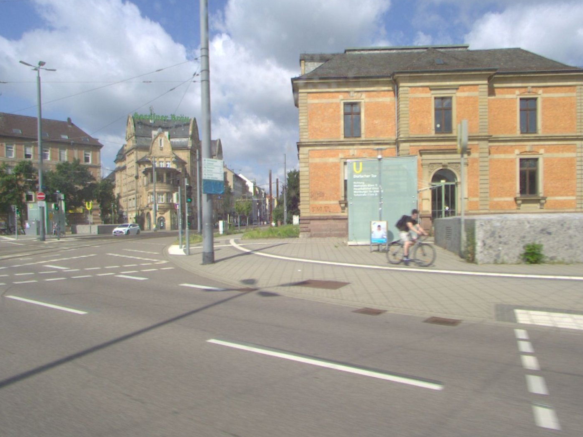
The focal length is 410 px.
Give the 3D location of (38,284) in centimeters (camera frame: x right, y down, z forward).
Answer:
(-637, 160, 1037)

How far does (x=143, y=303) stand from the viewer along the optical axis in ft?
26.6

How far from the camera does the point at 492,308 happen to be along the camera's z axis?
7.33 meters

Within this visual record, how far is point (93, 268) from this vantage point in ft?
45.9

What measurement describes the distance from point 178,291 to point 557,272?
9559mm

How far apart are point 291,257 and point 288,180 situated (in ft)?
190

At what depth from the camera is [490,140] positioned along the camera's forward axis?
28.8 m

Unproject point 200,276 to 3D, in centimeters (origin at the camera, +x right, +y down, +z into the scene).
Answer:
(-266, 165, 1206)

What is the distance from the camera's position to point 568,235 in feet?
39.1

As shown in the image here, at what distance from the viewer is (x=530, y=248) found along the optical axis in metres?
12.0

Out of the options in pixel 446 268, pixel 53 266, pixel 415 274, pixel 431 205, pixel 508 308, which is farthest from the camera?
pixel 431 205

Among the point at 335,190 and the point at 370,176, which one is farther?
the point at 335,190

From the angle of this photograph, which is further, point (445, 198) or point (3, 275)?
point (445, 198)

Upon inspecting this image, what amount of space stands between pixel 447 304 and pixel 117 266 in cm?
1152

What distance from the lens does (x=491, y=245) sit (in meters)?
12.3

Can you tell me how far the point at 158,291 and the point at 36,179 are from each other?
7087cm

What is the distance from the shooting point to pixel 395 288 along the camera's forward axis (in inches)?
367

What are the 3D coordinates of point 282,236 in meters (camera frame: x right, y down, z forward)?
(-0.62, 1.28, 29.58)

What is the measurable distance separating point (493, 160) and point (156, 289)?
1040 inches

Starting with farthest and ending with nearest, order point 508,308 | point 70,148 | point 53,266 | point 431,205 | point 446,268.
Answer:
point 70,148 > point 431,205 > point 53,266 > point 446,268 > point 508,308

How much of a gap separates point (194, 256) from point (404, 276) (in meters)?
10.3

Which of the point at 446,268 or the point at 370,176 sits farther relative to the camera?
the point at 370,176

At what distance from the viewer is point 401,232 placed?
42.1ft
